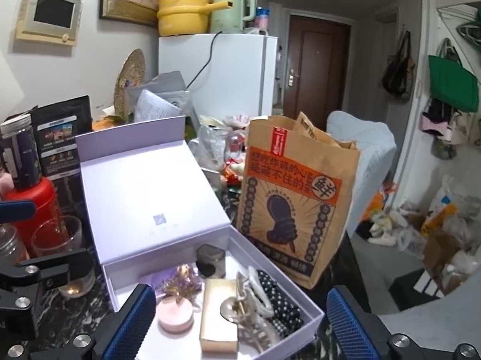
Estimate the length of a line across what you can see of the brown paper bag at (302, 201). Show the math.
True span ~ 16.0 cm
Opposite edges: (241, 190), (349, 210)
Span in pixels = sqrt((349 - 241)**2 + (210 - 190)**2) = 110 px
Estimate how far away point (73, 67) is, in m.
0.553
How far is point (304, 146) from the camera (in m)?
0.306
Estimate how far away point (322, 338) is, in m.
0.318
